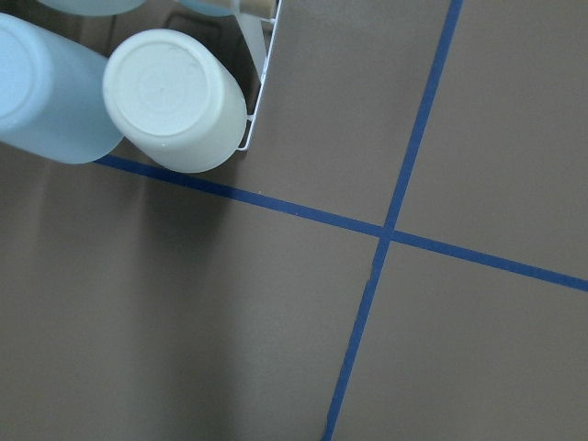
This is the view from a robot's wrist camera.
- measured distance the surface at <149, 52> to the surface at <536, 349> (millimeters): 401
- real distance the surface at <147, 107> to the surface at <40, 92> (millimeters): 50
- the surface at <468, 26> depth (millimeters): 354
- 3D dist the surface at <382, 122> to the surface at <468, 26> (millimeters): 106
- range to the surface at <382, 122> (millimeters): 362
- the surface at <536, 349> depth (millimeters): 391
